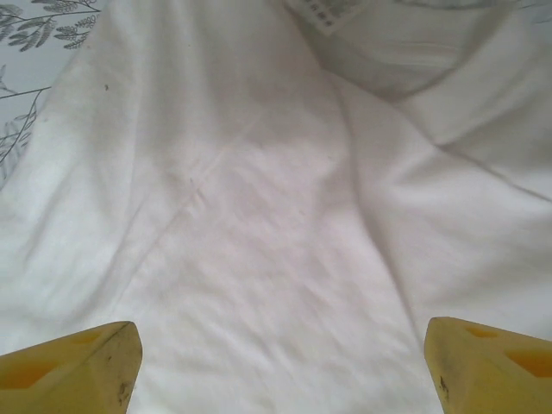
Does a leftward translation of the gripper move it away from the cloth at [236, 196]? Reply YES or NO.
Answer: NO
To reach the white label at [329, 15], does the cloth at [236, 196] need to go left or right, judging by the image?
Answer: Right
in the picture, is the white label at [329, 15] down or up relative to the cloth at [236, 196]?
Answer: Up
